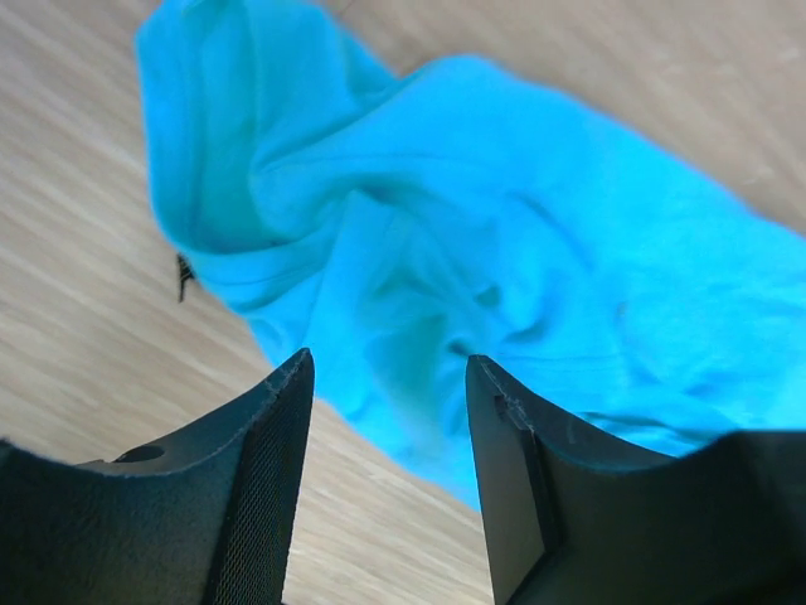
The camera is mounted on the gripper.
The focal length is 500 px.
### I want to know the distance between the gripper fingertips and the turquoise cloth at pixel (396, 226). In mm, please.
76 mm

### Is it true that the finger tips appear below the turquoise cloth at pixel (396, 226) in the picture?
yes

